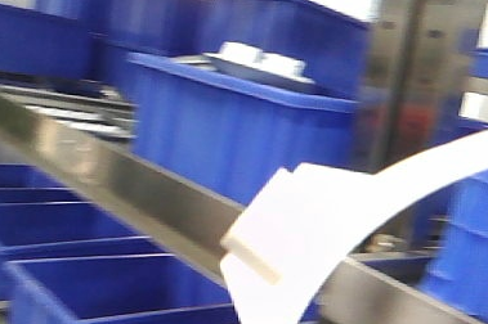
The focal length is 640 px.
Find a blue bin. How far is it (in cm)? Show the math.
Pixel: (223, 130)
Endpoints: (224, 193), (249, 83)
Size in pixels = sqrt((249 - 224)**2 + (193 - 83)**2) = 113 px
Real size ~ 15.2 cm
Depth = focal length * real size / size in pixels = 640 * 15.2 / 113 = 86.1 cm
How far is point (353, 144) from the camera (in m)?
0.80
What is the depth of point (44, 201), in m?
2.05
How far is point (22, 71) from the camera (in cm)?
154.5
